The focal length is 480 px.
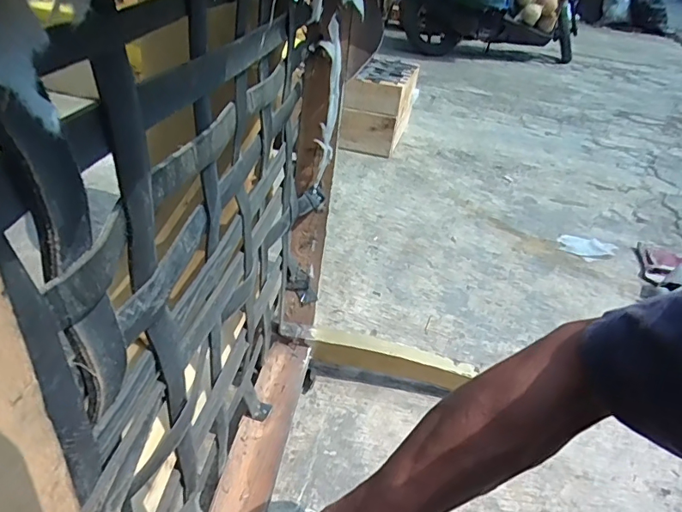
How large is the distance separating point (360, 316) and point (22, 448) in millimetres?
783

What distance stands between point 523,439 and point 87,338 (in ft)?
0.947

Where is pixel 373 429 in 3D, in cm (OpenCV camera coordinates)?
(5.0, 26.8, 73.9)

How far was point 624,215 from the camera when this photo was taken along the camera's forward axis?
1.423m

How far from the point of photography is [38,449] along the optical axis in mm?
191

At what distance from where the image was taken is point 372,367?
787 millimetres

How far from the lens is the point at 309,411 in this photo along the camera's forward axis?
0.755 meters

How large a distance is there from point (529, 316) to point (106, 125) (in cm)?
92.8

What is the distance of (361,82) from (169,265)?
1346mm

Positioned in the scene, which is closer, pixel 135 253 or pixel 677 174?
pixel 135 253

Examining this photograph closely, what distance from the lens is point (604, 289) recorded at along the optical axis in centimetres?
109.7

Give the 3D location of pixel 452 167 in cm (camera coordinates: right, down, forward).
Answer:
(38.4, -30.7, 164.7)

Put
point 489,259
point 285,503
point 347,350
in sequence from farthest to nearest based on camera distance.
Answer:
1. point 489,259
2. point 347,350
3. point 285,503

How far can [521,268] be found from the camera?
113.3 cm

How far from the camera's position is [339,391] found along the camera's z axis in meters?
0.797

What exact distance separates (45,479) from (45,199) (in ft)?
0.382

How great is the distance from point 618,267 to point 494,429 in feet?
3.352

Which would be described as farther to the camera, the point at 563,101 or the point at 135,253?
the point at 563,101

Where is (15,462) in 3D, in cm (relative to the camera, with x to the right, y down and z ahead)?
(-12.2, 7.8, 17.9)

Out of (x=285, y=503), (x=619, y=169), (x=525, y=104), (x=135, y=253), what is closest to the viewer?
(x=135, y=253)

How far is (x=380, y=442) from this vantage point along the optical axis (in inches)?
28.34

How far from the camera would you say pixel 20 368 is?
17.5 cm

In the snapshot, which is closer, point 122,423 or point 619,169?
point 122,423
